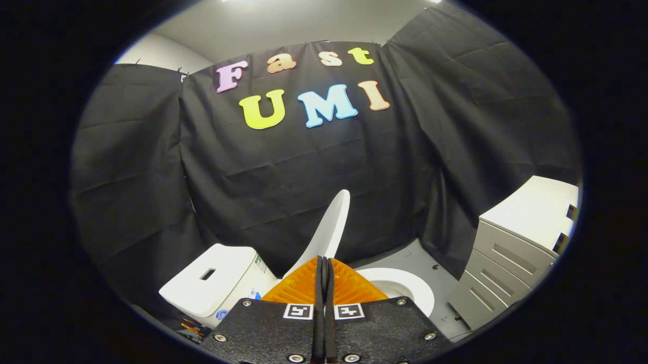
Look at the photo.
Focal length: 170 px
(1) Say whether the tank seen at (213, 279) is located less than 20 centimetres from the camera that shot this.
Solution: no
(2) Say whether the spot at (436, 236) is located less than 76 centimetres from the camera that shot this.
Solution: no
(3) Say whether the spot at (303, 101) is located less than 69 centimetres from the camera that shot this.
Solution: no
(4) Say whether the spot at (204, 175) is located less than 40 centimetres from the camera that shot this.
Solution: no
